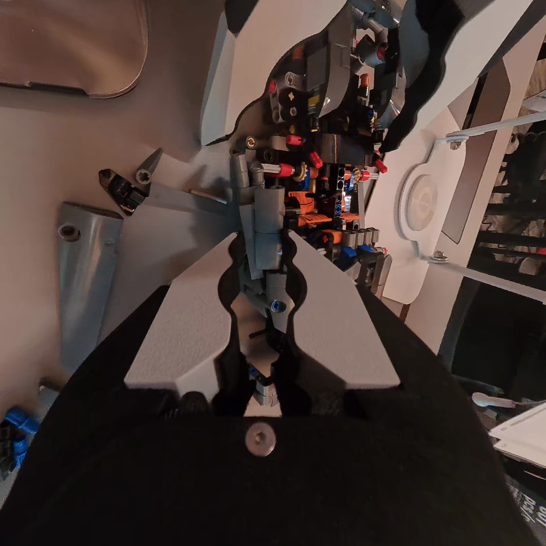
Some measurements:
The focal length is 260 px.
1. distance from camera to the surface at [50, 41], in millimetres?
about 90 mm
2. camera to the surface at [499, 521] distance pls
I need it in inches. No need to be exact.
about 2 in
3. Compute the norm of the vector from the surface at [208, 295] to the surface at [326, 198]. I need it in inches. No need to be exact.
about 5 in
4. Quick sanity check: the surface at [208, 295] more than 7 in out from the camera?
no
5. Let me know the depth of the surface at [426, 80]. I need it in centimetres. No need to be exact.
about 13 cm
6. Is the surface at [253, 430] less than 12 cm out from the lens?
yes
